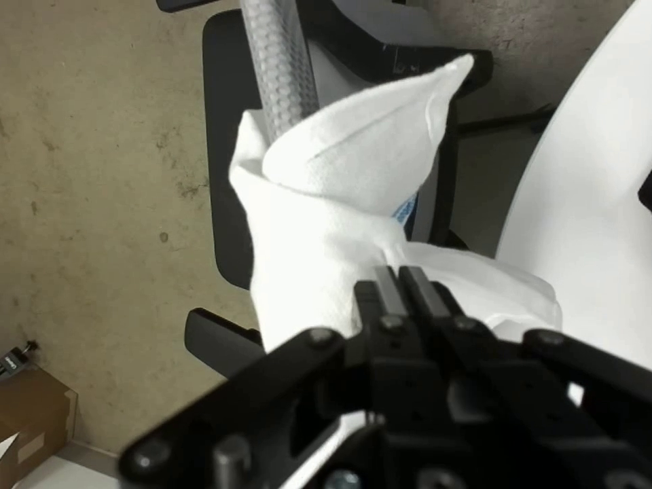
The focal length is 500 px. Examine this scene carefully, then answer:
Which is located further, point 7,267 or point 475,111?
point 7,267

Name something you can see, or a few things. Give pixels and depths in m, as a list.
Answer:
- cloth (309, 238): 0.179 m

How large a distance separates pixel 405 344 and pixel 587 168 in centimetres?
34.5

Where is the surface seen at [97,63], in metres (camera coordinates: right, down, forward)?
(-0.675, -0.535, 1.445)

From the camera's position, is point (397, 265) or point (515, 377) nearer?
point (515, 377)

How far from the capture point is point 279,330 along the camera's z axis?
7.32 inches

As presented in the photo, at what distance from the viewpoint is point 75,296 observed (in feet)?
5.86

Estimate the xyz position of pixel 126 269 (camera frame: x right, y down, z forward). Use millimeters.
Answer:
(-666, 83, 1636)

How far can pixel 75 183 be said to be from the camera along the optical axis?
5.328ft

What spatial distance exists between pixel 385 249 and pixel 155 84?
137.5 centimetres

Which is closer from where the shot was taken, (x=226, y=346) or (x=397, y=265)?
(x=397, y=265)

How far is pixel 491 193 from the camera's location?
1157 mm

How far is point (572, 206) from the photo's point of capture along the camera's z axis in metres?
0.41

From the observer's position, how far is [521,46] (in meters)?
1.06

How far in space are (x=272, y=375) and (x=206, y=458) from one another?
0.081 ft

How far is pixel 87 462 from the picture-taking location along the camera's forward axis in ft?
6.25

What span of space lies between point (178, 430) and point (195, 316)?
77.3 cm

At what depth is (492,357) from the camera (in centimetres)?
11.3
